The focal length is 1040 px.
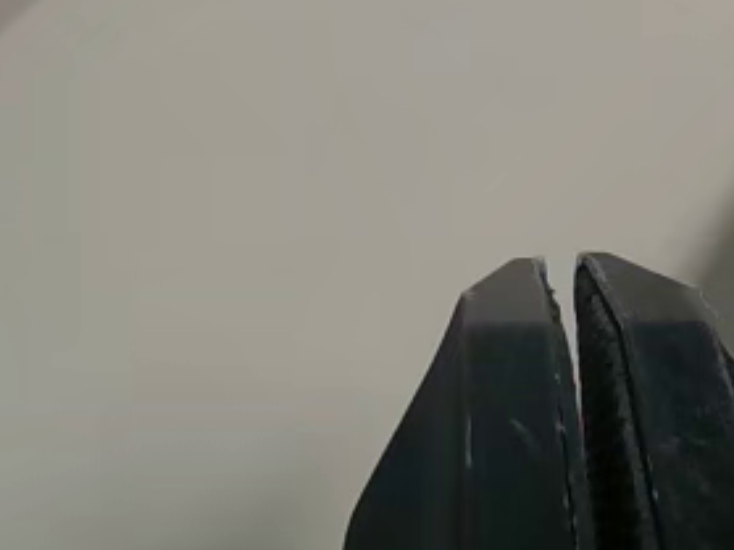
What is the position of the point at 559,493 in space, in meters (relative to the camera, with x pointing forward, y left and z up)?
(0.065, -0.012, -0.014)

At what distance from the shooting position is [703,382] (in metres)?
0.072

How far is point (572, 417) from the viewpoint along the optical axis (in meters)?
0.071

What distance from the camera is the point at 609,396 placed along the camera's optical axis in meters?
0.075

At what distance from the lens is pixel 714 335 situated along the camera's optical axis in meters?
0.076

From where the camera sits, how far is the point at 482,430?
0.227 ft

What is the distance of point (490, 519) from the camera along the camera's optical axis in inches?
2.50

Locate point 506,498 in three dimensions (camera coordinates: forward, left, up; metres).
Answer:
(0.065, -0.009, -0.014)

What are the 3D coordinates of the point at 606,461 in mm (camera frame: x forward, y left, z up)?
(73, -17, -13)

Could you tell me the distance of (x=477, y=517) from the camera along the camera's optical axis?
0.209 ft

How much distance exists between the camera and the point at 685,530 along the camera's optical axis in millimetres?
62

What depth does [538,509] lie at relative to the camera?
64 millimetres
